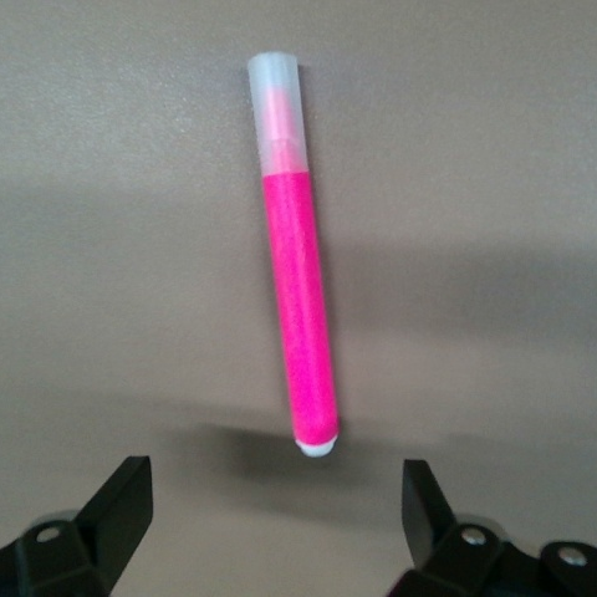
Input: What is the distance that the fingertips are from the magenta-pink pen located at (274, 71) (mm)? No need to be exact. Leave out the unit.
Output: 130
